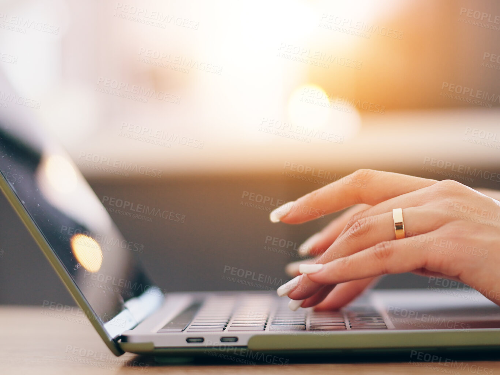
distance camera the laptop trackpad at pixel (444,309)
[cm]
30.7
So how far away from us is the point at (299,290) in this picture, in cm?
28.1
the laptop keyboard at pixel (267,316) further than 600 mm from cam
no
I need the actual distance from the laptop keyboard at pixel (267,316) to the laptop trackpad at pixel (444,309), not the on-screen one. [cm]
9.0
